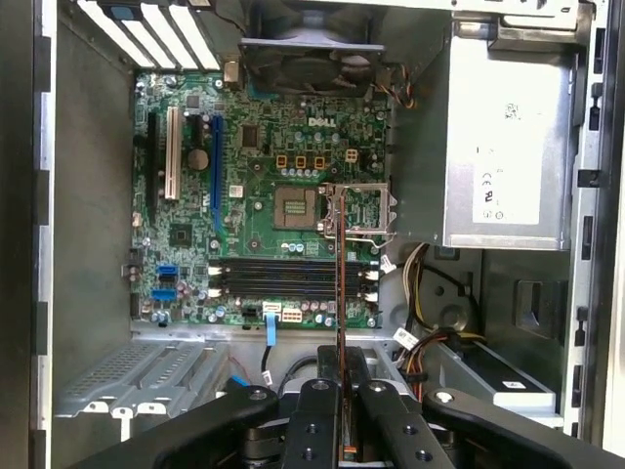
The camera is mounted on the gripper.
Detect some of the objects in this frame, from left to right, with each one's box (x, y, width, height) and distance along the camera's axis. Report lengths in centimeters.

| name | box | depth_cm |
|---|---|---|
| metal drive bracket | [56, 341, 173, 78] | 29.0 |
| green motherboard | [127, 73, 260, 255] | 37.5 |
| black cooling fan | [240, 0, 144, 97] | 23.4 |

